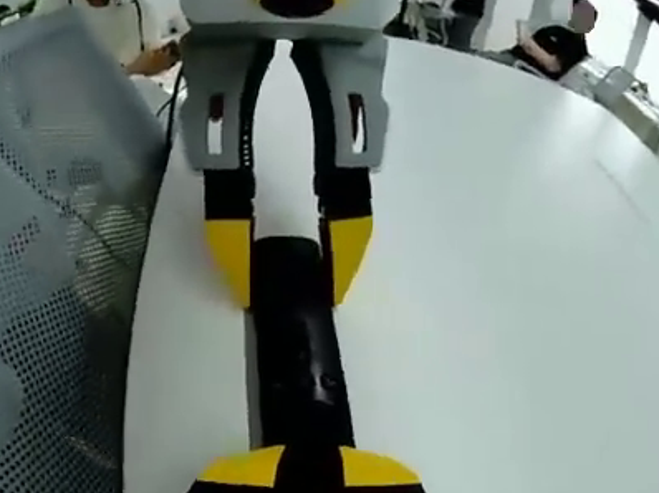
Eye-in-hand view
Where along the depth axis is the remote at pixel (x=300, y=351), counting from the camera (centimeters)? Maybe 14 cm.
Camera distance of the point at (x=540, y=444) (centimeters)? It's roughly 14 cm from the lens.
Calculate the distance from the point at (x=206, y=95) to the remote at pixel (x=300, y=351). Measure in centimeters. 11 cm or so.
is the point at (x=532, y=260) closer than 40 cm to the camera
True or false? true
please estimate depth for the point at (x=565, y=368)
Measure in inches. Roughly 7 in.
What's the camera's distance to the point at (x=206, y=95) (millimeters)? Somewhere near 126 mm.
